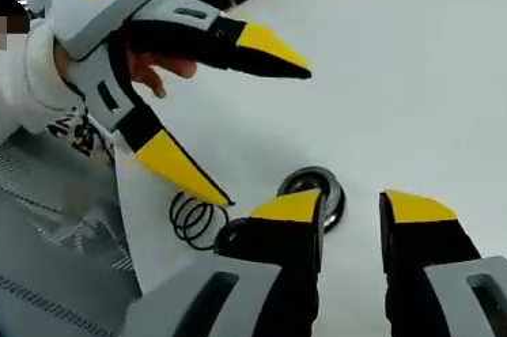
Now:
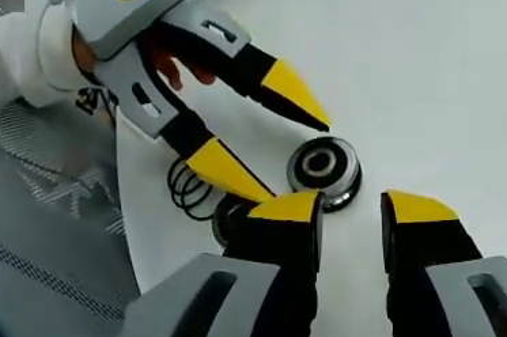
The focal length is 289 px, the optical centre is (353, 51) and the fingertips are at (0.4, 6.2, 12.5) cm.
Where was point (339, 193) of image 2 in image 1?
[326, 215]
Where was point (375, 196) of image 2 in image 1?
[371, 202]
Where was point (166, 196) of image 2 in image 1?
[169, 231]
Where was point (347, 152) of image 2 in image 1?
[330, 181]
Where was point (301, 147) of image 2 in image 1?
[288, 177]
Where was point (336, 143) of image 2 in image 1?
[320, 172]
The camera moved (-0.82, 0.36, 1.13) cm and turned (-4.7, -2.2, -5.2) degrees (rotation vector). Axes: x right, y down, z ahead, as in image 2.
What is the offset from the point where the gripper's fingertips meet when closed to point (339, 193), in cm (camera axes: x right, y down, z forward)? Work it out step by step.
In image 1: (326, 215)
Lens distortion: too large to triangulate
Estimated depth: about 13.9 cm
Right of the camera: about -0.7 cm
Down from the camera: about 7.5 cm
From the fingertips = (right, down, depth) - fingertips = (-0.7, 7.5, 13.9) - (0.4, 6.2, 12.5) = (-1.1, 1.3, 1.4) cm
Between the fingers? maybe
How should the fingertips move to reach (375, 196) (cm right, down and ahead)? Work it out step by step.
In image 1: (371, 202)
Lens distortion: too large to triangulate
Estimated depth: about 14.6 cm
Right of the camera: about 1.3 cm
Down from the camera: about 8.1 cm
From the fingertips = (right, down, depth) - fingertips = (1.3, 8.1, 14.6) - (0.4, 6.2, 12.5) = (0.9, 1.9, 2.1) cm
Between the fingers? no
